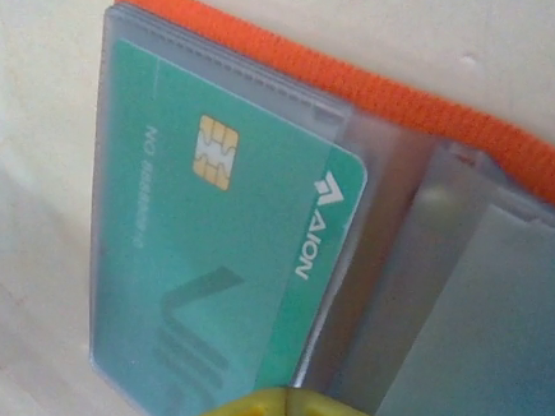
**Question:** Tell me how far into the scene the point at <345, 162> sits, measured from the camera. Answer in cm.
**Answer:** Estimated at 7.2 centimetres.

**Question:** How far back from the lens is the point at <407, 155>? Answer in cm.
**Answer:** Close to 6.9 centimetres.

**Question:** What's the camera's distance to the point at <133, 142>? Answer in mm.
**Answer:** 97 millimetres from the camera.

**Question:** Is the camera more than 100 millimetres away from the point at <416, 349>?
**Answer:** No

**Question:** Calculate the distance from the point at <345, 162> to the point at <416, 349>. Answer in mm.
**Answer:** Best guess: 32 millimetres.

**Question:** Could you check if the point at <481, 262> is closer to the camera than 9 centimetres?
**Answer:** Yes

